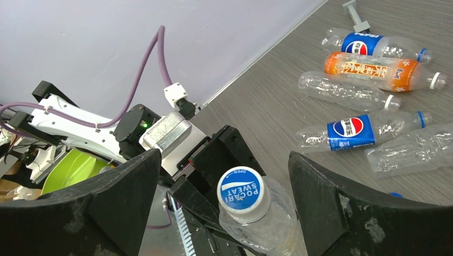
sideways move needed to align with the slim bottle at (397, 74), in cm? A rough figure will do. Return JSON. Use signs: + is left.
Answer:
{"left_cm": -32}
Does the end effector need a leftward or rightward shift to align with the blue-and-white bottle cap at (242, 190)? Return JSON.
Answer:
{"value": "right"}
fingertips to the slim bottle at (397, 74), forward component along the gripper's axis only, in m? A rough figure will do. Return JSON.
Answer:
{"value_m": 0.27}
